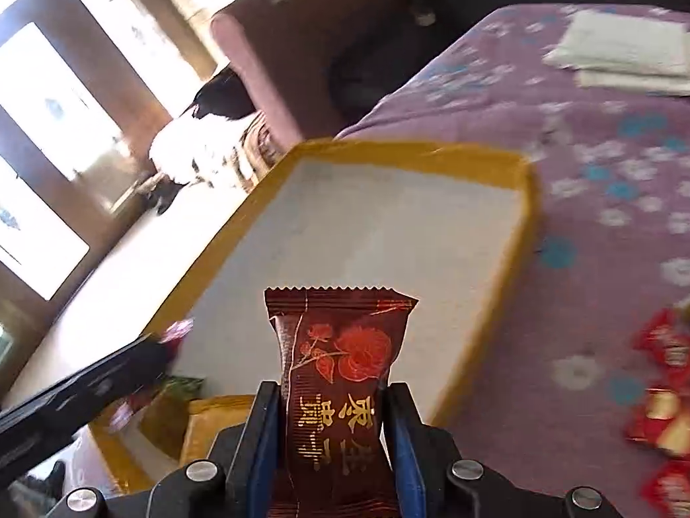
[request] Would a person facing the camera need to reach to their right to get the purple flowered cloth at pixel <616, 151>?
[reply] No.
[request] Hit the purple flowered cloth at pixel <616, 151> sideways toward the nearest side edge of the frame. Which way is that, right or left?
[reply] Right.
